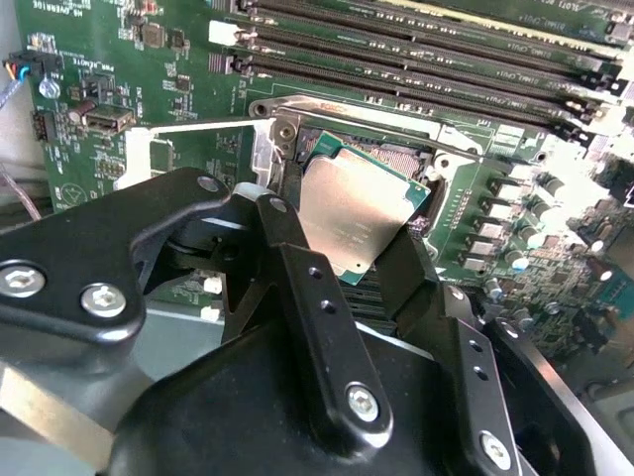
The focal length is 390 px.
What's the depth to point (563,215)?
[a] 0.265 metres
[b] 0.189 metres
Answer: b
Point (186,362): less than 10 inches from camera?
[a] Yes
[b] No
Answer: a
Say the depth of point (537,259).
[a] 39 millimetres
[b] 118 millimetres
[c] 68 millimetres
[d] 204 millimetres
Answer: d
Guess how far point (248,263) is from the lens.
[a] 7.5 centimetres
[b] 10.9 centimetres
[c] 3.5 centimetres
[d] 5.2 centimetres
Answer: b
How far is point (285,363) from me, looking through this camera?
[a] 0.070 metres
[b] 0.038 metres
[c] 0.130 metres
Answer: a
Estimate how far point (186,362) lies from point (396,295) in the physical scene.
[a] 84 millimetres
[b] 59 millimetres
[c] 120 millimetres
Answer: c
